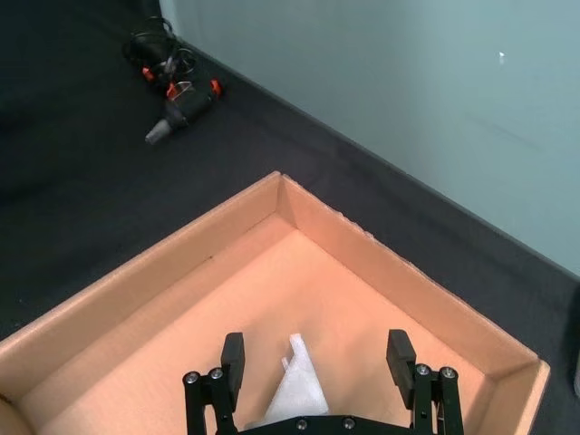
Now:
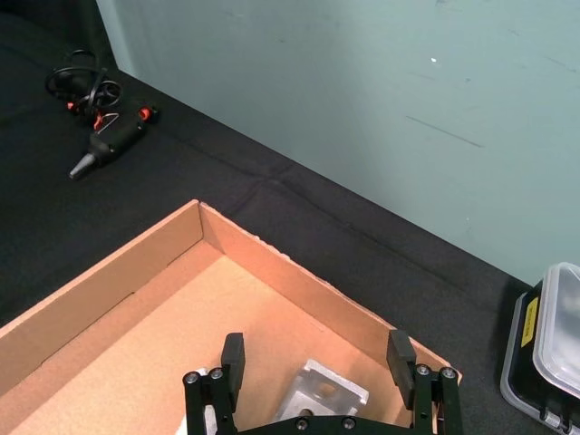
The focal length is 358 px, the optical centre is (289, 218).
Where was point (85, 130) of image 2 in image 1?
[157, 97]
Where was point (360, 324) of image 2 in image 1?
[440, 308]
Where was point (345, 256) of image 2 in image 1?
[414, 242]
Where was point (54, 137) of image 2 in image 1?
[127, 101]
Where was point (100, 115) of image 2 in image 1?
[172, 83]
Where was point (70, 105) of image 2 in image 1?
[145, 70]
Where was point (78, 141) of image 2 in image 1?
[151, 107]
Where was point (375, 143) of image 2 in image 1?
[425, 136]
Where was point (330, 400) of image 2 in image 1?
hidden
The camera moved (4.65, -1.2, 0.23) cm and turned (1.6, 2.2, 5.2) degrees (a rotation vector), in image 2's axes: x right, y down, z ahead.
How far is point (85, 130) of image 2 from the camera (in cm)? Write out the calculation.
Same point in image 1: (157, 97)
Lens distortion: small
Without the rotation = (157, 97) rotated by (-1.6, -2.2, -5.2) degrees = (132, 119)
Parallax in x = 132 - 85 = 47 px
Pixels from centre = 132 - 289 = -157 px
Depth = (focal length * move right - pixels from centre * move ahead) / parallax = (358 * 4.65 - (-157) * 0.23) / 47 = (1664.7 - (-36.11)) / 47 = 1700.81 / 47 = 36.2 cm
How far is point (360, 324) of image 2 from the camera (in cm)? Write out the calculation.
Same point in image 1: (440, 308)
Lens distortion: small
Without the rotation = (440, 308) rotated by (-1.6, -2.2, -5.2) degrees = (433, 304)
Parallax in x = 433 - 360 = 73 px
Pixels from centre = 433 - 289 = 144 px
Depth = (focal length * move right - pixels from centre * move ahead) / parallax = (358 * 4.65 - 144 * 0.23) / 73 = (1664.7 - 33.12) / 73 = 1631.58 / 73 = 22.4 cm
